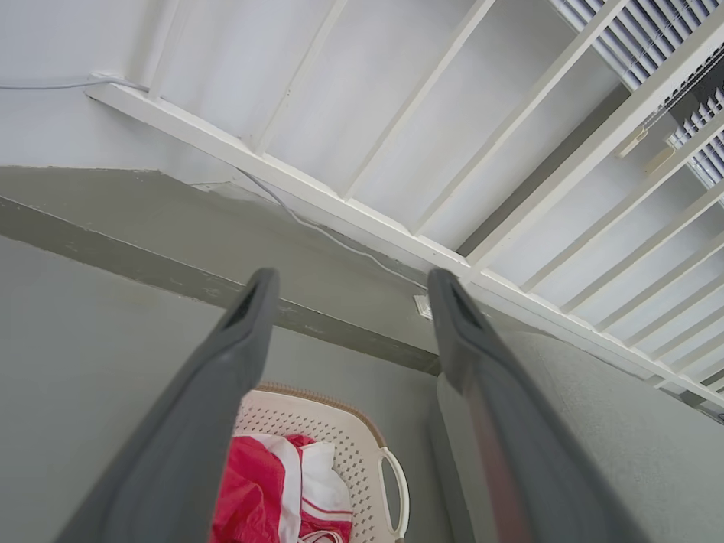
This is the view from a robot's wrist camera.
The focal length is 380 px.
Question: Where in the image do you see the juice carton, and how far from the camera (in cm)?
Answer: The camera can't see the juice carton from here.

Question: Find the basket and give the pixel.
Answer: (x=341, y=447)

